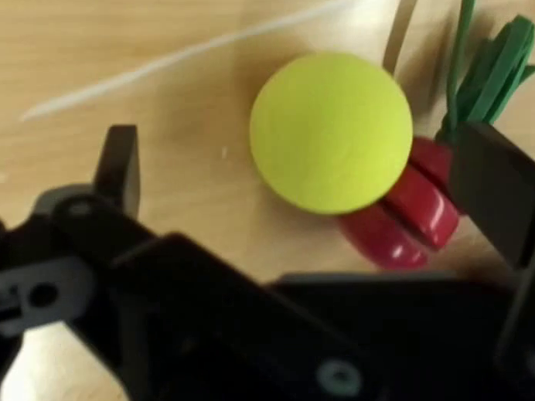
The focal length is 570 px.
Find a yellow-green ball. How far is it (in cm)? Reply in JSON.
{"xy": [331, 117], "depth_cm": 19.0}
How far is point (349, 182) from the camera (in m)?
0.20
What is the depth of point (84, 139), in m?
0.22
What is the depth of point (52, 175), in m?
0.22
